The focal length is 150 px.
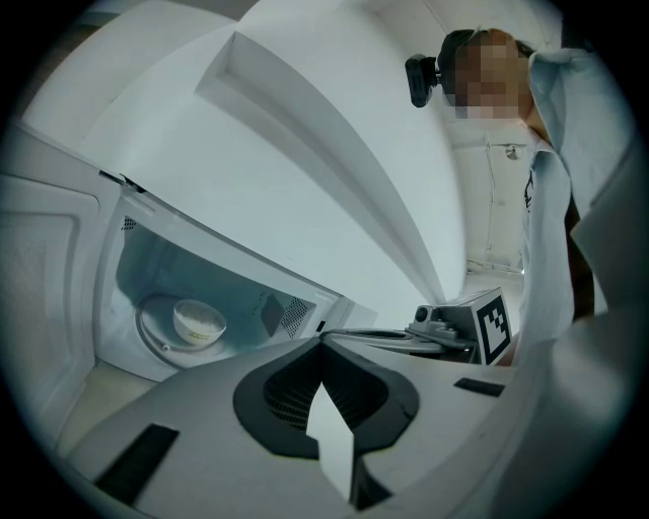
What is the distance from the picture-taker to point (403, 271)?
99.0cm

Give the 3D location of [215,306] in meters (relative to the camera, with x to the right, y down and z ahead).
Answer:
(-0.291, 0.127, 0.352)

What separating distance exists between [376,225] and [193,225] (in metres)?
0.746

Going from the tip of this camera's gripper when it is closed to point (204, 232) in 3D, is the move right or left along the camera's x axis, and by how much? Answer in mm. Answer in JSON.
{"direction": "left", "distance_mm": 130}

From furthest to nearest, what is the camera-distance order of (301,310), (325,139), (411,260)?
(411,260) → (325,139) → (301,310)

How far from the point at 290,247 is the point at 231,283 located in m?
0.211

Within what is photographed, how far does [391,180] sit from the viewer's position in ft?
1.701

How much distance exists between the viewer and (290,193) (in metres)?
0.462

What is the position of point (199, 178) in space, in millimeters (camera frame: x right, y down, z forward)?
(-324, -210, 305)

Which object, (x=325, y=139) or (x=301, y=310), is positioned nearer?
(x=301, y=310)

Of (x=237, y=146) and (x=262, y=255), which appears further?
(x=237, y=146)

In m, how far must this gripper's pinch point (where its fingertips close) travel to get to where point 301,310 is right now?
0.162

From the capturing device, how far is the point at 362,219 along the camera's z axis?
674 mm

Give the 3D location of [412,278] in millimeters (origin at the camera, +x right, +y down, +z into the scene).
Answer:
(697, 149, 1110)

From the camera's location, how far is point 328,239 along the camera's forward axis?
0.580 m

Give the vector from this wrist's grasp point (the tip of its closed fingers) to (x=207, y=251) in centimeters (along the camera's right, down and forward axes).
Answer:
(-13.0, -6.1, 2.7)

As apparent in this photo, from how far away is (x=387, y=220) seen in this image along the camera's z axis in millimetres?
783

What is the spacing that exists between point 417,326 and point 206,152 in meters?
0.573

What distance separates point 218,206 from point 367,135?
1.663ft

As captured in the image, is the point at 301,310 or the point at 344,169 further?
the point at 344,169

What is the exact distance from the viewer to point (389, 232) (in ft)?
2.688

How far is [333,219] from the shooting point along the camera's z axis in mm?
578

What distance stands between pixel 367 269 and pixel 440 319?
626 mm

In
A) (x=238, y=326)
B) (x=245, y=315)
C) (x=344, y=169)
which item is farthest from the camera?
(x=344, y=169)

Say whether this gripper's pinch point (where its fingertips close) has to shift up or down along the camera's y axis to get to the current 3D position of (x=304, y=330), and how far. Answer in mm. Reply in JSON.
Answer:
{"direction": "down", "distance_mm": 63}

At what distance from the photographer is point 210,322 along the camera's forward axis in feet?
0.760

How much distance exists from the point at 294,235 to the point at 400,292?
0.893 meters
